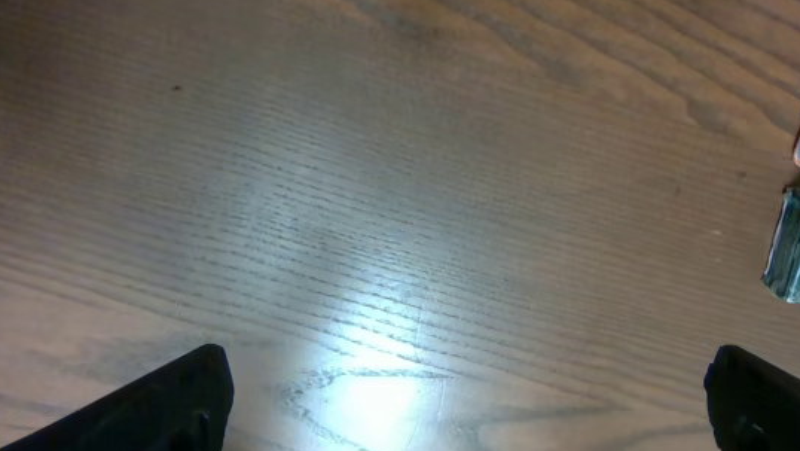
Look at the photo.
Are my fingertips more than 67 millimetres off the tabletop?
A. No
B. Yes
B
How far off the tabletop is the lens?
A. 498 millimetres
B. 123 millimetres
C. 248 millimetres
C
